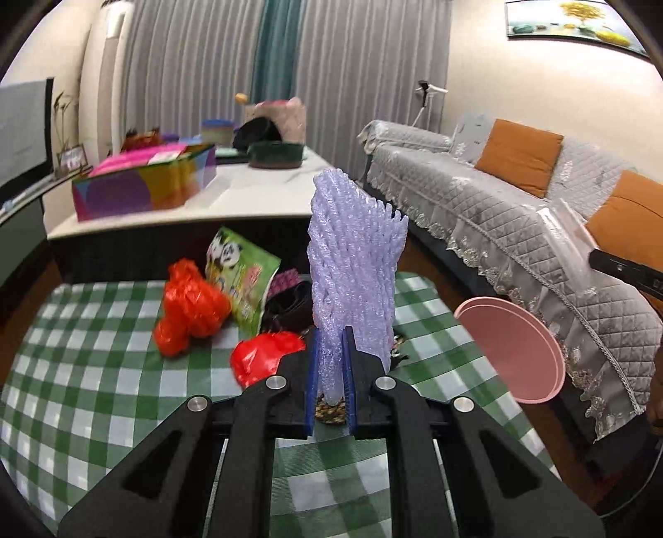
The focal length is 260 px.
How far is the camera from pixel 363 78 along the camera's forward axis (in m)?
1.712

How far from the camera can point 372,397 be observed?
74 millimetres

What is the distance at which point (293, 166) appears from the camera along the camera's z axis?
59.0 cm

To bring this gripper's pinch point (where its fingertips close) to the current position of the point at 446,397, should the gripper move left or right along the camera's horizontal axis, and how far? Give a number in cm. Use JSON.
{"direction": "right", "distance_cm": 12.1}

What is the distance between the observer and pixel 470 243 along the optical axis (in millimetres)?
815

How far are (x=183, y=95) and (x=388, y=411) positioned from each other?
2.309 m

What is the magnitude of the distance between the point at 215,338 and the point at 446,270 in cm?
102.1

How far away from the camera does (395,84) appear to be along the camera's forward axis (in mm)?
1781

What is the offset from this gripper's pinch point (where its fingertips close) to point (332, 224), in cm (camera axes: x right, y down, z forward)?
(0.1, -6.0, 1.2)

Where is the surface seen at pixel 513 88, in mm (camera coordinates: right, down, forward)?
(1245, -1246, 1063)

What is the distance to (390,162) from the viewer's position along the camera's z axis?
1.353 meters

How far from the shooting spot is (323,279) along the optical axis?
0.128m

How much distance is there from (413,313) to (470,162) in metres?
1.633

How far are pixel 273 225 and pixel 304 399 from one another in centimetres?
28.2

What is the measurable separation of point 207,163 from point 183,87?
1842 millimetres

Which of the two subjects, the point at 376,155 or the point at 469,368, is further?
the point at 376,155

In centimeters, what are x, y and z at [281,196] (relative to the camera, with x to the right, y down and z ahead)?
(-7.9, -11.7, 38.7)

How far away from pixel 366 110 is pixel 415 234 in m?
1.398

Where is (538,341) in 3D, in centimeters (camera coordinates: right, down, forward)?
(41.5, 14.3, 37.1)

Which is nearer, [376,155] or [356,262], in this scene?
[356,262]

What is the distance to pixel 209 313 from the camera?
0.233m

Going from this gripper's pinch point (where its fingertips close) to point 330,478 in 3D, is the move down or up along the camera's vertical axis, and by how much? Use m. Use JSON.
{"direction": "down", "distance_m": 0.132}

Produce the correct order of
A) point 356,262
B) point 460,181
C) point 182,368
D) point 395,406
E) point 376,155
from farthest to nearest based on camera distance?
point 376,155 > point 460,181 > point 182,368 > point 356,262 > point 395,406

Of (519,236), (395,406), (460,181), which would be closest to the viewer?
(395,406)

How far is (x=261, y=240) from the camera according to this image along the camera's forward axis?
335 millimetres

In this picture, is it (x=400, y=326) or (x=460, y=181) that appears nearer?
(x=400, y=326)

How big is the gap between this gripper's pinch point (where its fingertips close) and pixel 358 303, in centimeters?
2.3
